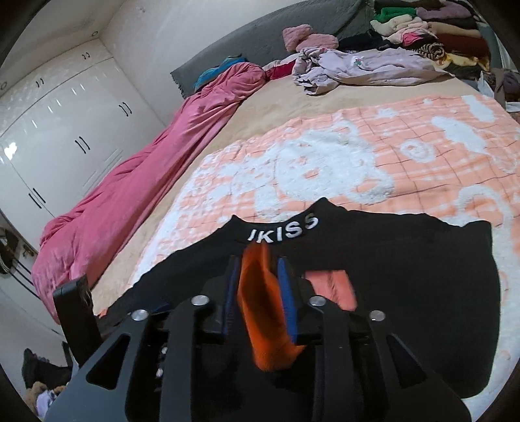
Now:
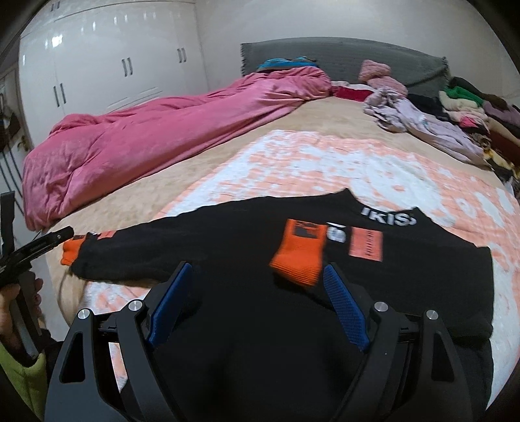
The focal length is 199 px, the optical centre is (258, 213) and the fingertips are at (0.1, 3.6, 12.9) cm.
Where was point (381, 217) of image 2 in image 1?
[268, 235]
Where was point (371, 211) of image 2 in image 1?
[259, 231]
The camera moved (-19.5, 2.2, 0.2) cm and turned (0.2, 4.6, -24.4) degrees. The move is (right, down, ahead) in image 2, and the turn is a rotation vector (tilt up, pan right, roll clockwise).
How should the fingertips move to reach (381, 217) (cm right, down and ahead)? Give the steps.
Match in image 1: (268, 235)
Lens distortion: too large to triangulate
Depth by eye ≈ 24.5 cm
Right of the camera ≈ 17.4 cm
Down from the camera ≈ 0.6 cm
From the fingertips = (right, down, depth) - fingertips = (17.4, 0.6, 24.5) - (0.1, 3.6, 12.9) = (17.3, -3.0, 11.6) cm
Between the fingers? no
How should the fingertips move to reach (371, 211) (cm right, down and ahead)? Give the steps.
Match in image 1: (259, 231)
Lens distortion: too large to triangulate
Depth by eye ≈ 25.7 cm
Right of the camera ≈ 16.5 cm
Down from the camera ≈ -0.3 cm
From the fingertips = (right, down, depth) - fingertips = (16.5, -0.3, 25.7) - (0.1, 3.6, 12.9) = (16.4, -3.9, 12.8) cm
Between the fingers? no
